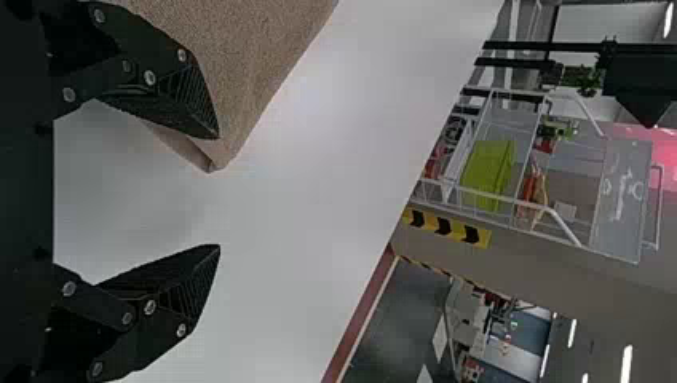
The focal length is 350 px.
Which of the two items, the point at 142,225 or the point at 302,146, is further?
the point at 302,146

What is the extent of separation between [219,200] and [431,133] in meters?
0.508

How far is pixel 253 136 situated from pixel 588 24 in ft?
21.820

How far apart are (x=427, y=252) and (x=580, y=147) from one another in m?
1.288

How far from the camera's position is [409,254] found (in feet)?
9.749

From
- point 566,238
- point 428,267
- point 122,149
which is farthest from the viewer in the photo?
point 428,267

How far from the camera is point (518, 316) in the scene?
7.849 metres

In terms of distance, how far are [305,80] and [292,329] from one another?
0.292 meters

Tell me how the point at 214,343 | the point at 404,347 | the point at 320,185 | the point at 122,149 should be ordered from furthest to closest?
the point at 404,347
the point at 320,185
the point at 214,343
the point at 122,149

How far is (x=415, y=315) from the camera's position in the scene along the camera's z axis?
4.345 meters

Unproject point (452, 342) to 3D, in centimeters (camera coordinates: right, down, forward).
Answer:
(223.3, 312.7, 707.8)

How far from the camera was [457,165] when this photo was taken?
2267 mm

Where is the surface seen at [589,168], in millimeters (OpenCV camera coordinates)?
(1584, -140, 2211)

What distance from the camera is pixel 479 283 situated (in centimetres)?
271.1

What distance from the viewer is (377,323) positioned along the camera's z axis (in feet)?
10.648

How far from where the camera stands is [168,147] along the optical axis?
227 mm

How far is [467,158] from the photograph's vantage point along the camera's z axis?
1.802 m

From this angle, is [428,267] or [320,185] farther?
[428,267]

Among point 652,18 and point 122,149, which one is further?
point 652,18

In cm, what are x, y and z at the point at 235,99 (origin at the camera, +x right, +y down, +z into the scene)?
(-7.7, -6.4, 24.5)

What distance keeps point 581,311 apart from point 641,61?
5.190 feet

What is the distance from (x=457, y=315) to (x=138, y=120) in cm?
701.5

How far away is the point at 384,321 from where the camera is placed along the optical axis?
338.3 centimetres
